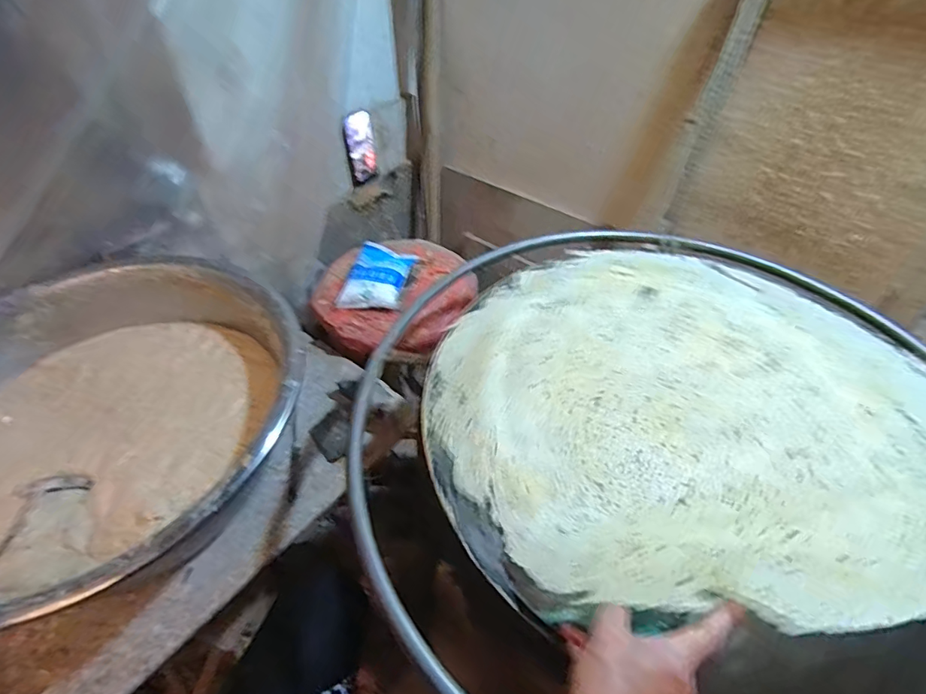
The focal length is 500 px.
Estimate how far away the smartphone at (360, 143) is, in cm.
117.9
